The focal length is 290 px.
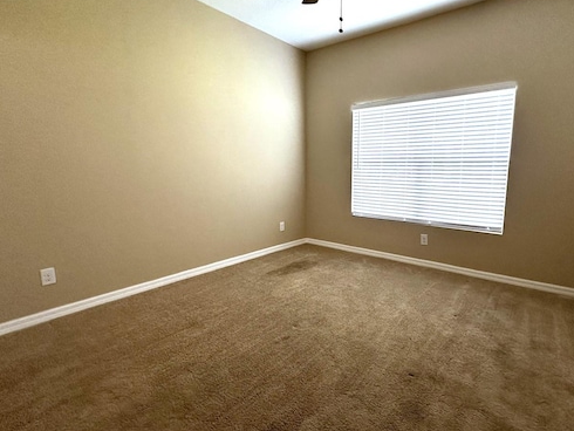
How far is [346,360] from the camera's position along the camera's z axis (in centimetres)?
177

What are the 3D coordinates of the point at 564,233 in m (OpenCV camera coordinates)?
(2.48, 0.16, 2.36)

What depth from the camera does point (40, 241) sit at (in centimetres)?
237

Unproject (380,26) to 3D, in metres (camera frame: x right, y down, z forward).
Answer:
(1.08, -2.17, 3.17)

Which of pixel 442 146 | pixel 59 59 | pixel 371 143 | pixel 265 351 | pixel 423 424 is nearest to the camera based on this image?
pixel 423 424

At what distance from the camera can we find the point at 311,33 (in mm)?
3459

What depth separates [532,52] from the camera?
2.34m

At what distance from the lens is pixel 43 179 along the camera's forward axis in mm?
2330

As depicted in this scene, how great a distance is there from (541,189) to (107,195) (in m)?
3.82

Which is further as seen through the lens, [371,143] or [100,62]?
[371,143]

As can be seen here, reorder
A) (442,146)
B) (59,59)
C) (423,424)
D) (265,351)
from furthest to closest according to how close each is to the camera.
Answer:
(442,146) → (59,59) → (265,351) → (423,424)

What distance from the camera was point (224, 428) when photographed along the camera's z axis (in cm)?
138

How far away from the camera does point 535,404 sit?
52.7 inches

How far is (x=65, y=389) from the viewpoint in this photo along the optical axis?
67.3 inches

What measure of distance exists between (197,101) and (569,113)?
11.3ft

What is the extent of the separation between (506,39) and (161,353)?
3.81 meters

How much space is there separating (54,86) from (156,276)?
1734 millimetres

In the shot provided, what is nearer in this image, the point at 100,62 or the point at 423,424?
the point at 423,424

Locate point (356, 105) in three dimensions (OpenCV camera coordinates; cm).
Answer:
(91, -141, 362)

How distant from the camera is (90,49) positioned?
2431 millimetres

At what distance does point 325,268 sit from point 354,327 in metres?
1.24

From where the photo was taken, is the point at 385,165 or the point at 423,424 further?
the point at 385,165

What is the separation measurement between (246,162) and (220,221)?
2.55 ft
